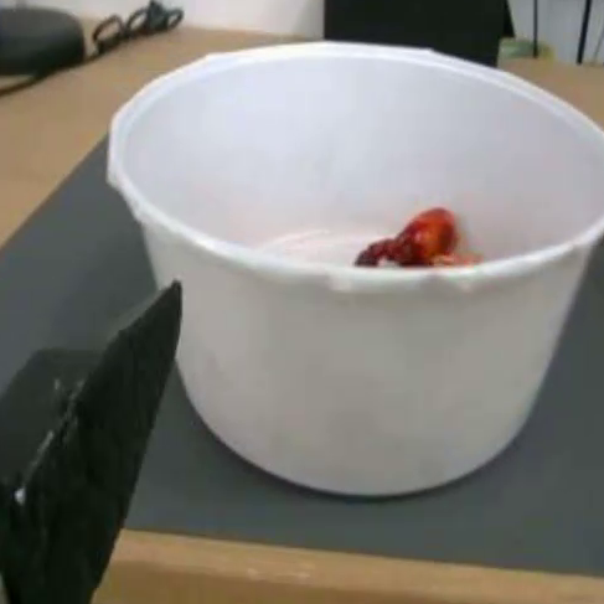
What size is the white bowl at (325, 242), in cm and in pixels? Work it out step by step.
Actual size ≈ 20.2 cm
Edge pixels: (111, 141), (554, 350)
Apparent size = √((554 - 111)² + (350 - 141)²) = 490 px
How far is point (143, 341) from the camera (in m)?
0.108
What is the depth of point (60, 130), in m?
0.528
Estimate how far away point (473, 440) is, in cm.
26.1
